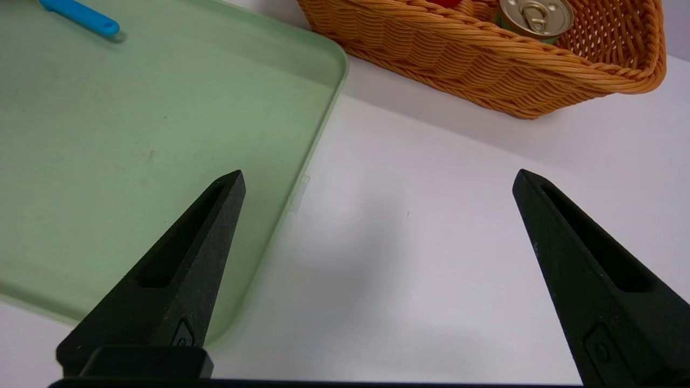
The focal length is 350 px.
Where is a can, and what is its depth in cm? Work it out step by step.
Pixel: (537, 19)
Endpoints: (495, 22), (573, 22)
Size in the image = 573 - 495 = 78 px
Actual size ≈ 6.6 cm
Distance from the camera = focal length · actual size / size in the image = 350 · 6.6 / 78 = 29.6 cm
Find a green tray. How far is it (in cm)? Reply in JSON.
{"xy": [140, 115], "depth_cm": 26.2}
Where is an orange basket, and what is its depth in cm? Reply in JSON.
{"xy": [525, 77], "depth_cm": 25.4}
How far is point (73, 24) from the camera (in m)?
0.287
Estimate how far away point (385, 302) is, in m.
0.230
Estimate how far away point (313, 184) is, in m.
0.259
